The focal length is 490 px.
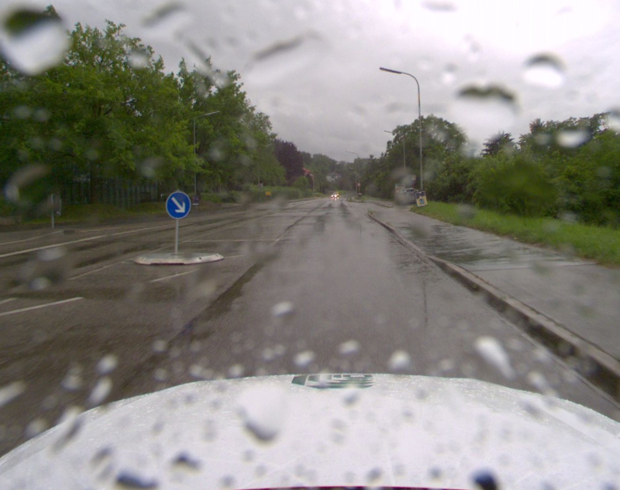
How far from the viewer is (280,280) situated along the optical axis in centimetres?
847

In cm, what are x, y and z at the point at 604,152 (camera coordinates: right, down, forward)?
(1644, -511, 2645)

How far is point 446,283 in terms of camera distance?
7.86 meters

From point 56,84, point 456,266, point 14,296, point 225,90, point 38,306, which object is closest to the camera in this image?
point 38,306

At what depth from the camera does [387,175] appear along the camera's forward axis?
75.5 meters

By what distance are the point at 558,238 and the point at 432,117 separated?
64.9 m

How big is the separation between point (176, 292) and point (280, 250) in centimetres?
483

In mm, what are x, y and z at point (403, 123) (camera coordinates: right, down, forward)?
(14171, -18011, 71413)

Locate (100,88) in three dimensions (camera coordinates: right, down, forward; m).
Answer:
(-11.94, -8.92, 27.76)

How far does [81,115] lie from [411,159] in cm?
5228

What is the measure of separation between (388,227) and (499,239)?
22.8 ft

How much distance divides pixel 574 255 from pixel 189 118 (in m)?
43.7

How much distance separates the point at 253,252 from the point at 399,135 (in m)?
64.6

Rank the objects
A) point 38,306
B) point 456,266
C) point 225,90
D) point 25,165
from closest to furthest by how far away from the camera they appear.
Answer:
point 38,306 < point 456,266 < point 25,165 < point 225,90

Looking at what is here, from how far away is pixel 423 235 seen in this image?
14.9m

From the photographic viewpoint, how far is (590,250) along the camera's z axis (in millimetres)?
8902

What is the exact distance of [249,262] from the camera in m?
10.9

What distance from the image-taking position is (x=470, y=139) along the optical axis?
69.8 m

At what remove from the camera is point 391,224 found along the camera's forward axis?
19.0 metres

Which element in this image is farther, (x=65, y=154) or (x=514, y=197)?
(x=65, y=154)

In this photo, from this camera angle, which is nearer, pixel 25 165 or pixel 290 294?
pixel 290 294

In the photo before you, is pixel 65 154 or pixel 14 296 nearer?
pixel 14 296

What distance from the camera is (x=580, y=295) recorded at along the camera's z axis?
6049mm
